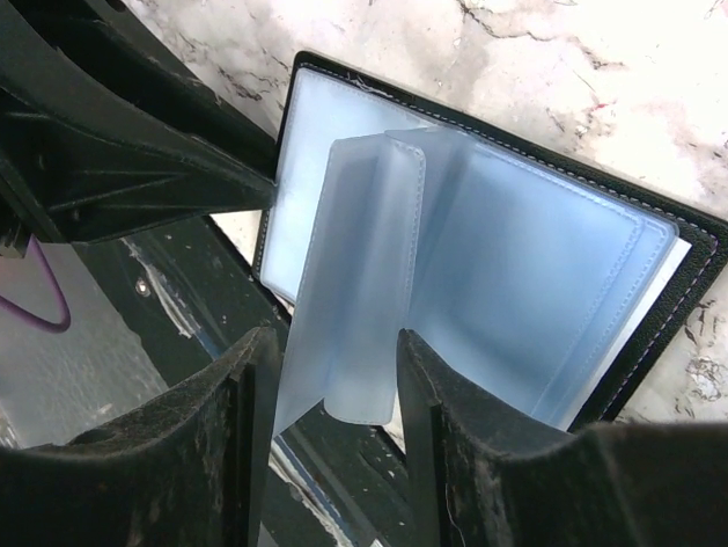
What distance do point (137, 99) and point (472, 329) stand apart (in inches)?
5.67

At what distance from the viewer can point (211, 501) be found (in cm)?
7.6

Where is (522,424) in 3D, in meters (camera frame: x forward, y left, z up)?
(0.078, -0.024, -0.023)

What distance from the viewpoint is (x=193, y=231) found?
270 millimetres

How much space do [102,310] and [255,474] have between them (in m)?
0.301

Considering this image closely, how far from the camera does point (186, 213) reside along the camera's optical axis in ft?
0.636

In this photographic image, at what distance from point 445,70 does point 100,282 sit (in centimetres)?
29.0

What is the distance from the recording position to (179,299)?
292 millimetres

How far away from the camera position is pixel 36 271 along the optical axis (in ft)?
1.370

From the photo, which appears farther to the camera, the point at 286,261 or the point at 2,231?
the point at 286,261

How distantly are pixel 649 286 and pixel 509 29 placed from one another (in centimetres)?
8.3

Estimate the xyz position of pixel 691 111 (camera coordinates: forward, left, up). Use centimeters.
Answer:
(12.6, -8.2, 4.0)

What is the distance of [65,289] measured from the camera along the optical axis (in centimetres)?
38.9

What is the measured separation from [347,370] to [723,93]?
4.84 inches

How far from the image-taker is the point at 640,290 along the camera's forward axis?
5.35 inches

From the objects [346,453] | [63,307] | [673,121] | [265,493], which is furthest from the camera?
[63,307]

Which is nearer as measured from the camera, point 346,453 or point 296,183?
point 296,183

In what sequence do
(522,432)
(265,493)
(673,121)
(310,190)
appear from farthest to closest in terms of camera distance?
(265,493) > (310,190) > (673,121) > (522,432)

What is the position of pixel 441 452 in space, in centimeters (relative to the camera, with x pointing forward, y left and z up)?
(6.4, -1.0, -2.3)

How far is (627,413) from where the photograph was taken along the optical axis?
15.4cm

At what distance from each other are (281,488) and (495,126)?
0.218 m

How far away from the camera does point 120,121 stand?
0.148 m
